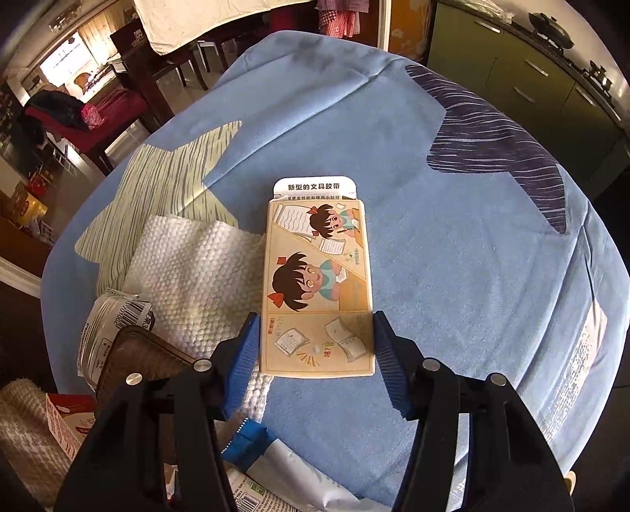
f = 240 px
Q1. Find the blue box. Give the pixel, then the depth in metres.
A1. I don't see the blue box anywhere in the frame.

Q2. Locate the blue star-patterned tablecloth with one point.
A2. <453, 276>

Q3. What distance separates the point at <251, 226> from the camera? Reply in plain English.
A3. The point at <251, 226> sits about 0.157 metres away.

